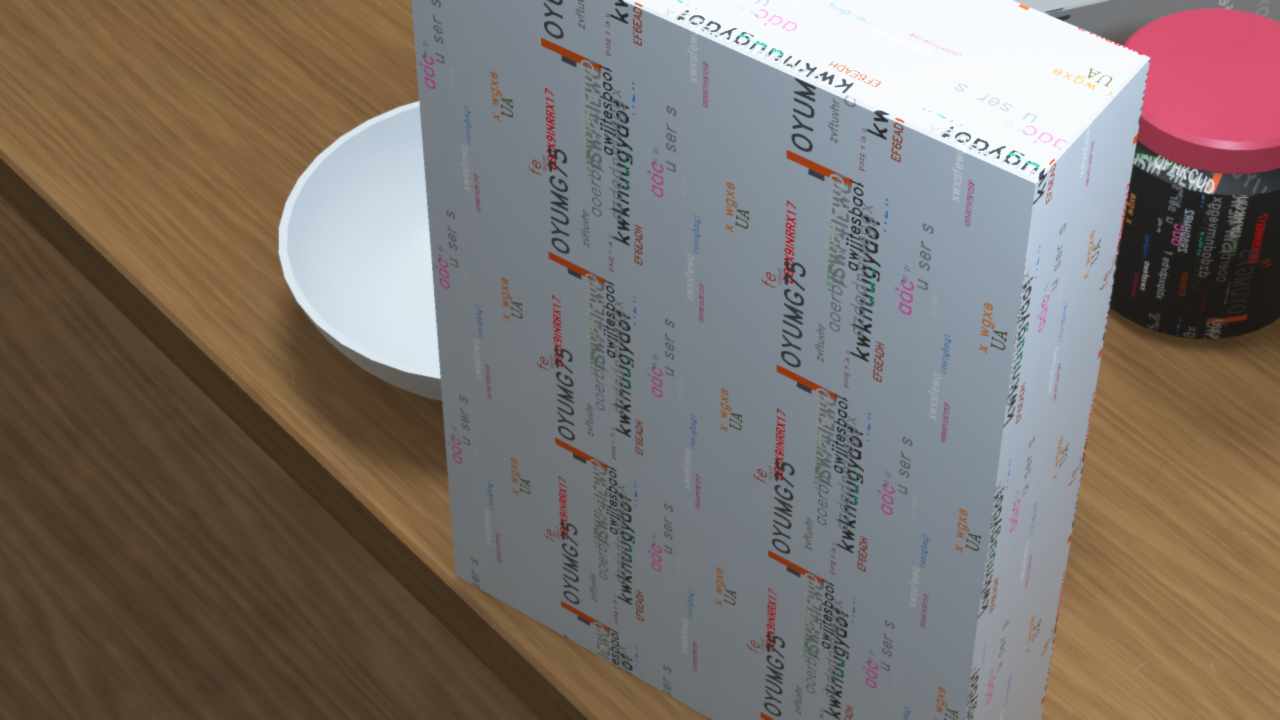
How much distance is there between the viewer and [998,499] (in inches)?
29.93

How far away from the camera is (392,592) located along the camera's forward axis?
211.4 cm

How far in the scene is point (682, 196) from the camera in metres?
0.758

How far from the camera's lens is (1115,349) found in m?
1.032

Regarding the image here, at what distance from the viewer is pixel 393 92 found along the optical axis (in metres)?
1.135

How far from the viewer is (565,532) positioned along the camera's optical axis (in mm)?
897

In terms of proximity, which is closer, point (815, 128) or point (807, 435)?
point (815, 128)

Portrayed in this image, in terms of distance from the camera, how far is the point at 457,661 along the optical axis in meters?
2.068

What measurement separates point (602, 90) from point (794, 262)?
2.74 inches

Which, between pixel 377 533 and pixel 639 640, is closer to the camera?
pixel 639 640

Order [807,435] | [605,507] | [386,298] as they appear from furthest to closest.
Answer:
[386,298]
[605,507]
[807,435]

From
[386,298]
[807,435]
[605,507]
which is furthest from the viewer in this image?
[386,298]

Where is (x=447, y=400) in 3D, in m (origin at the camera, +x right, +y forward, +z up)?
(-0.061, 0.891, -0.013)

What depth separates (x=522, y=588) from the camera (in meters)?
0.934

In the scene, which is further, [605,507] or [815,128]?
[605,507]

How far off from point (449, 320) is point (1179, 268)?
0.954 ft

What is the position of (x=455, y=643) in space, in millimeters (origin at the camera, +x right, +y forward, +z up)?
(-137, 2080, -211)

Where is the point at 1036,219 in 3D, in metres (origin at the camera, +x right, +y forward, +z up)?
(0.098, 0.686, 0.035)

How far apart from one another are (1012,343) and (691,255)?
10.2cm

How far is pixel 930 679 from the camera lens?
32.47 inches

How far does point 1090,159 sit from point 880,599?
0.171m

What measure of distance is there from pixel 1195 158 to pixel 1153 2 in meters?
0.173

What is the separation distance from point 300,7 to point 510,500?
34.7 cm
